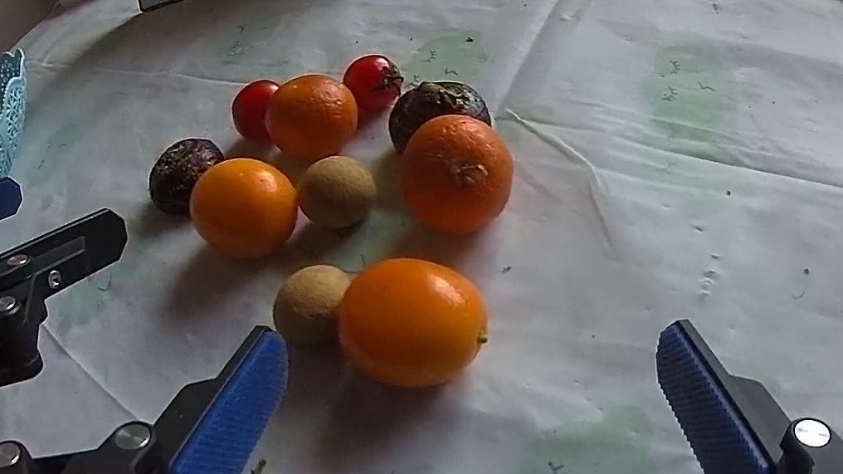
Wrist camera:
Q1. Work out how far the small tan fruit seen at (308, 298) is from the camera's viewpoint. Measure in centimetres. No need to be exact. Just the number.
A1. 15

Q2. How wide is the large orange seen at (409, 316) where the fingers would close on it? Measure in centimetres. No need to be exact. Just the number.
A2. 4

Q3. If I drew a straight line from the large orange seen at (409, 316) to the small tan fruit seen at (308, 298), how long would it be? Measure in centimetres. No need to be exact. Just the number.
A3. 4

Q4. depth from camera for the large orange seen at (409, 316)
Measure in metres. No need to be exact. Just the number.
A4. 0.13

